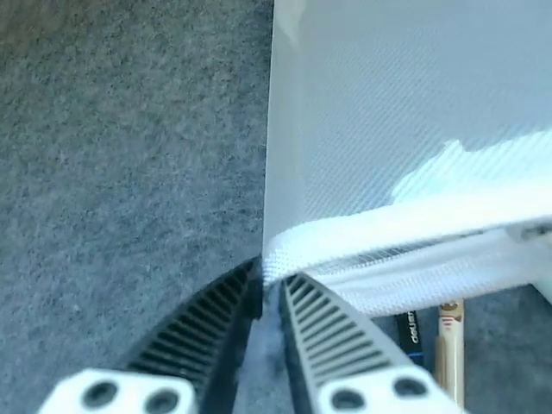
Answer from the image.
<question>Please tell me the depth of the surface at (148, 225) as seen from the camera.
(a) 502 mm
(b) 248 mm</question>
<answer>(b)</answer>
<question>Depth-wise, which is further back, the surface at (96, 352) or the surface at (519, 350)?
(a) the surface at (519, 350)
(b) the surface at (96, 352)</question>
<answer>(b)</answer>
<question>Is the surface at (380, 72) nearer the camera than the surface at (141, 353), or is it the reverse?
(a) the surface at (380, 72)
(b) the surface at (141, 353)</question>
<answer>(b)</answer>
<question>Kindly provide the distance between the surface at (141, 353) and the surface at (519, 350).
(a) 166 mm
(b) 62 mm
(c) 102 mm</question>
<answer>(a)</answer>
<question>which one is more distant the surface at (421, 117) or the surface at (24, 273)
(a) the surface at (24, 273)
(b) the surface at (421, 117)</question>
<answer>(a)</answer>
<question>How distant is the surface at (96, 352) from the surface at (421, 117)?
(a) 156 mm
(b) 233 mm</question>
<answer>(b)</answer>
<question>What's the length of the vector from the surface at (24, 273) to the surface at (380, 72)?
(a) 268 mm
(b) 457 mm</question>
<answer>(a)</answer>
